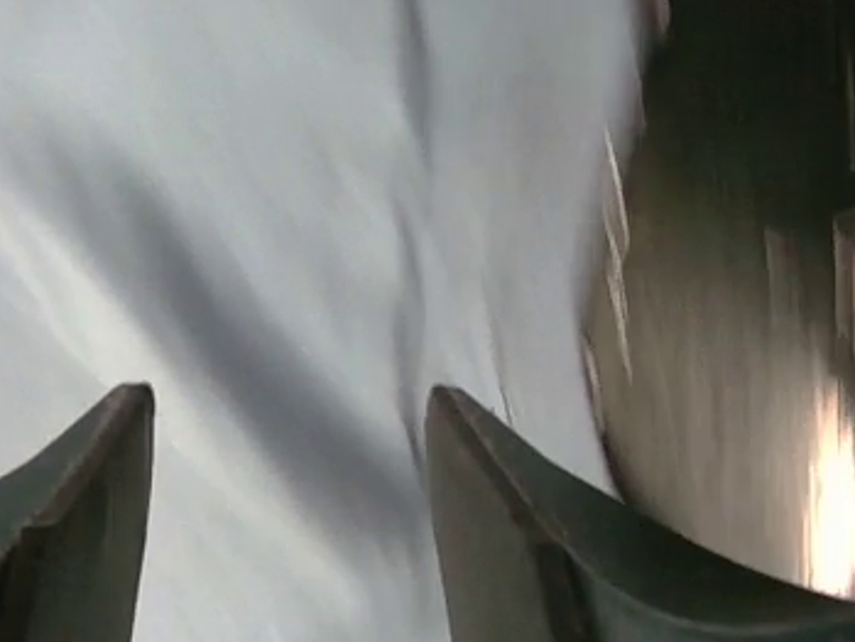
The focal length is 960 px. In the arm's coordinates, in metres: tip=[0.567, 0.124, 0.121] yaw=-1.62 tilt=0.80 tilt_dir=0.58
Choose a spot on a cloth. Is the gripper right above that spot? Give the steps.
Cloth: pixel (216, 86)
Where the gripper would land: (530, 254)
Gap right in the image ≈ -0.098 m
Gap up in the image ≈ 0.040 m
Image right, in the arm's axes = (cos(yaw), sin(yaw)) = (cos(-1.62), sin(-1.62)) = (-0.049, -0.999)
Image up, in the arm's axes = (-sin(yaw), cos(yaw)) = (0.999, -0.049)
Move = gap right × image right + gap up × image up = -0.098 × (-0.049, -0.999) + 0.040 × (0.999, -0.049) = (0.045, 0.096) m
New position = tip + move = (0.567, 0.124) + (0.045, 0.096) = (0.612, 0.220) m
Length of the move = √(0.045² + 0.096²) = 0.106 m
Lined up (within 0.02 m)? 0.106 ≥ 0.02, so no
